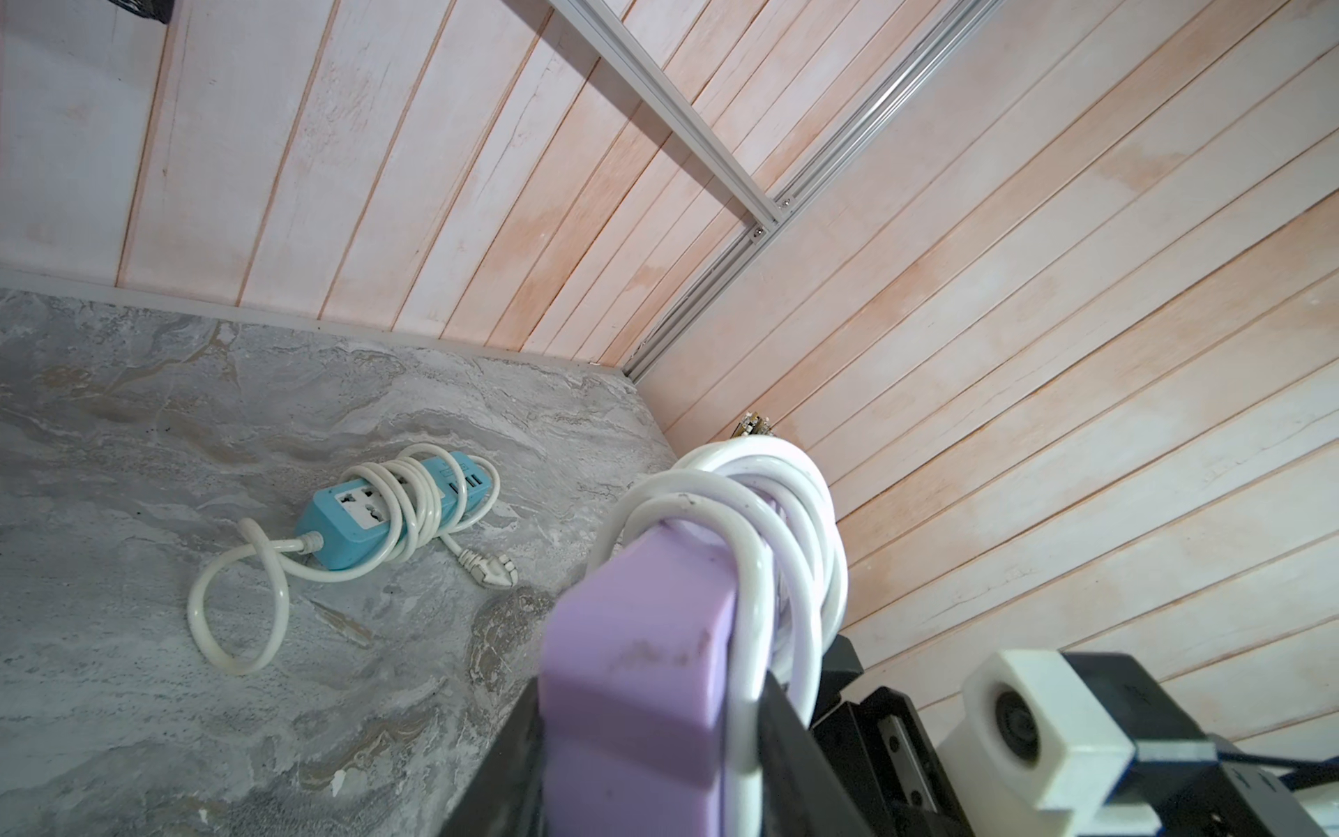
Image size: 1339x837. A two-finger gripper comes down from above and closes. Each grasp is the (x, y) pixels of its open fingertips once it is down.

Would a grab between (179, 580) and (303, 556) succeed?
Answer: Yes

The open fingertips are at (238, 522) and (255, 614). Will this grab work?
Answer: No

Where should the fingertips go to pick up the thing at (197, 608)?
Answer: [[206, 601], [301, 578]]

